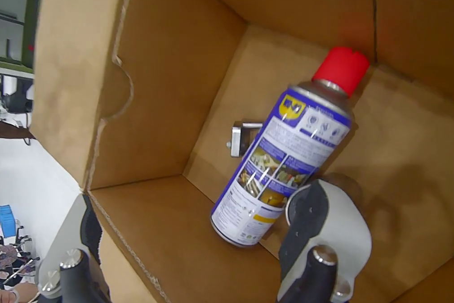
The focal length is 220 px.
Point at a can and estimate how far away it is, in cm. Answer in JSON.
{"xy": [279, 152], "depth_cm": 18.1}
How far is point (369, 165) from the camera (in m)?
0.191
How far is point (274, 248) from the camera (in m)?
0.261
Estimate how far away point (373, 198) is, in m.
0.192
